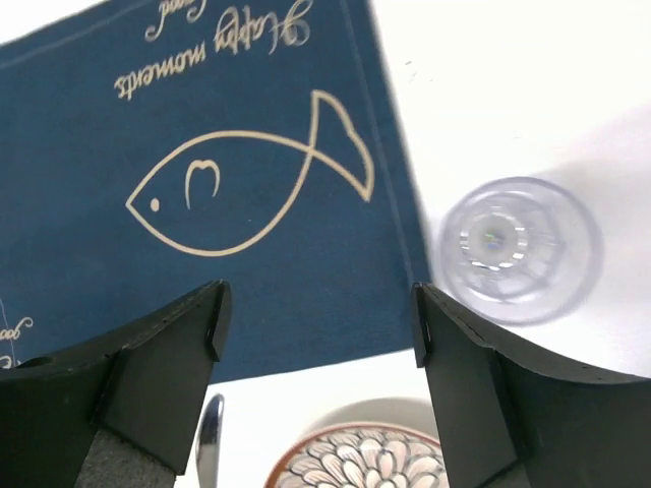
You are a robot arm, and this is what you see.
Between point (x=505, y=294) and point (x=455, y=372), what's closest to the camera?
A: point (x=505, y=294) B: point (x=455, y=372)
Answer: B
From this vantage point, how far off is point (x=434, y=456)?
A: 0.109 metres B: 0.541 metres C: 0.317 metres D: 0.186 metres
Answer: C
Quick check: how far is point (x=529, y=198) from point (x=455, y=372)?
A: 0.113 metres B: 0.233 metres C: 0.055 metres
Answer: B
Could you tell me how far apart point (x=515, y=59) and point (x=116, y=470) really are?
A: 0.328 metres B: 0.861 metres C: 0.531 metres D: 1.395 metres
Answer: A
